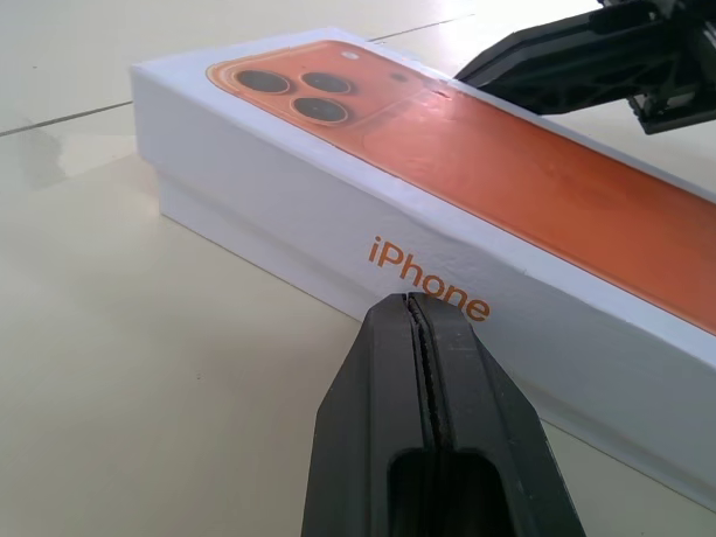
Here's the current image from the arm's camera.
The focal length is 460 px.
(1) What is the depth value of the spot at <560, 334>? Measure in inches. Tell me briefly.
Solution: The distance between the lens and the spot at <560, 334> is 3.5 in.
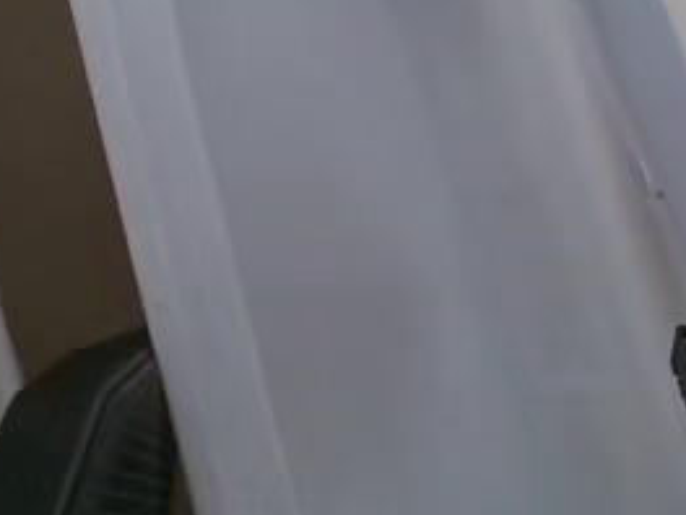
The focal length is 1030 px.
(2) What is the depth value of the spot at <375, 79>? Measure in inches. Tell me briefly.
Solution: The distance between the lens and the spot at <375, 79> is 6.3 in.
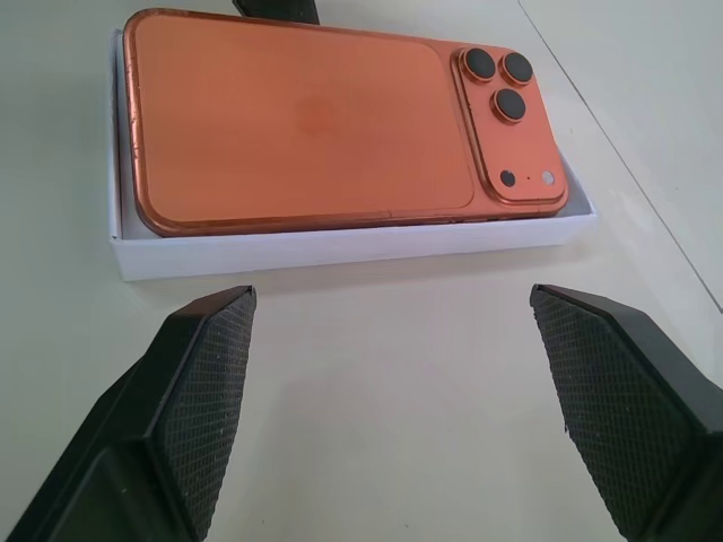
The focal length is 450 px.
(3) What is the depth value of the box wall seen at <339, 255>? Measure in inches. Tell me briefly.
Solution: The distance between the lens and the box wall seen at <339, 255> is 6.5 in.
